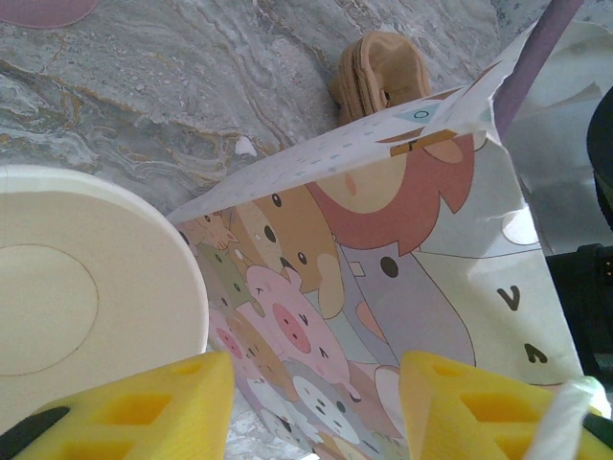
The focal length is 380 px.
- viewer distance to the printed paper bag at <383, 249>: 116 mm
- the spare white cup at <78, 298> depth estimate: 189 mm
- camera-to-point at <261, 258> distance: 174 mm
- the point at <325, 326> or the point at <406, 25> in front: The point at <325, 326>
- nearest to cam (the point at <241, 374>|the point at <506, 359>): The point at <506, 359>
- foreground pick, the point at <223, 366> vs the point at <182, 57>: The point at <223, 366>
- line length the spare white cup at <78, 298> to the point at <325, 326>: 128 mm
